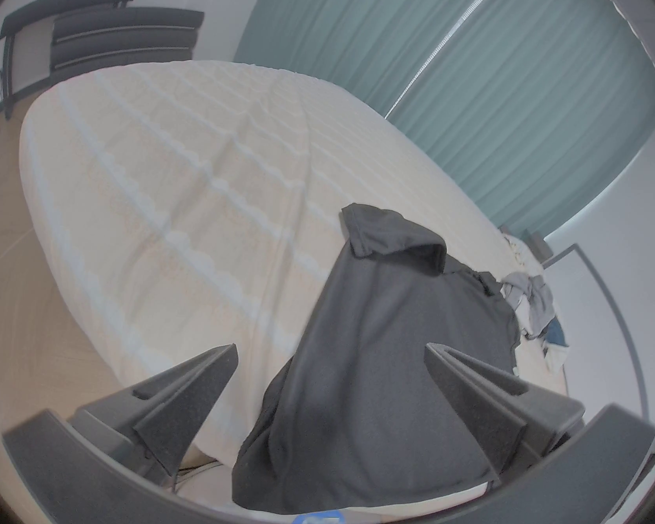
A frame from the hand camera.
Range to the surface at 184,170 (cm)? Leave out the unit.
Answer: 17.3
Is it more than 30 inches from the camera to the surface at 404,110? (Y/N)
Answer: Y
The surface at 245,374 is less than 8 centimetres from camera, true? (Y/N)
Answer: N
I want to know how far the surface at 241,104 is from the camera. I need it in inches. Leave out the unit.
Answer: 11.5
